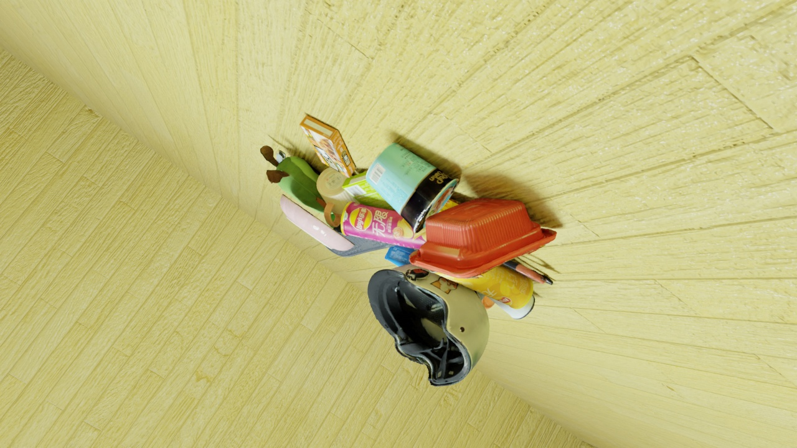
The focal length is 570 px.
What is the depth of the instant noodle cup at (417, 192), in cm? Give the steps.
Edge pixels: (381, 152), (440, 211)
Real size across the line of sight: about 13.2 cm
Size in the image = sqrt((440 - 381)^2 + (211 - 152)^2) = 83 px
Distance from the camera = focal length * real size / size in the image = 570 * 13.2 / 83 = 90.7 cm
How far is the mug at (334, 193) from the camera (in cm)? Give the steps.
Edge pixels: (324, 169), (339, 225)
Real size across the line of sight: about 12.6 cm
Size in the image = sqrt((339 - 324)^2 + (225 - 169)^2) = 58 px
Distance from the camera = focal length * real size / size in the image = 570 * 12.6 / 58 = 123.8 cm
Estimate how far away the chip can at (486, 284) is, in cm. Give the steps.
Edge pixels: (440, 273), (517, 308)
Real size across the line of sight: about 16.3 cm
Size in the image = sqrt((517 - 440)^2 + (308 - 273)^2) = 85 px
Distance from the camera = focal length * real size / size in the image = 570 * 16.3 / 85 = 109.3 cm
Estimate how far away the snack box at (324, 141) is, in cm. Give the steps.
Edge pixels: (311, 115), (347, 176)
Real size across the line of sight: about 13.7 cm
Size in the image = sqrt((347 - 311)^2 + (176 - 115)^2) = 71 px
Distance from the camera = focal length * real size / size in the image = 570 * 13.7 / 71 = 110.0 cm
